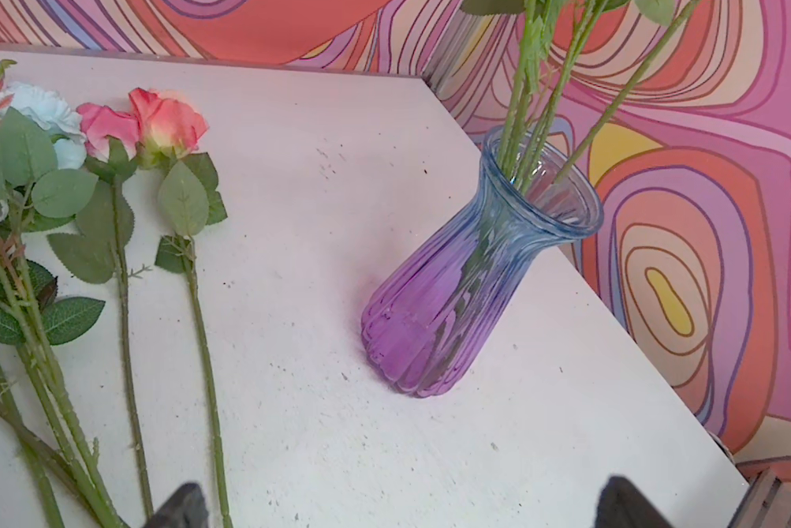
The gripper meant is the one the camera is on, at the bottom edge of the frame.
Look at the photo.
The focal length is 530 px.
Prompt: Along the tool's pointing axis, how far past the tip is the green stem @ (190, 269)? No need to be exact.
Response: 12 inches

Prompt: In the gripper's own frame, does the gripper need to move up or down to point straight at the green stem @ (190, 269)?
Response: down

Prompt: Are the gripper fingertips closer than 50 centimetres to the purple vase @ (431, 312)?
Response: yes

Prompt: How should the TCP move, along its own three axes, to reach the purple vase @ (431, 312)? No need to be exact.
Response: right: 1 inch, down: 7 inches, forward: 11 inches

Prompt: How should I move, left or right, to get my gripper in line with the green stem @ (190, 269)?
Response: left

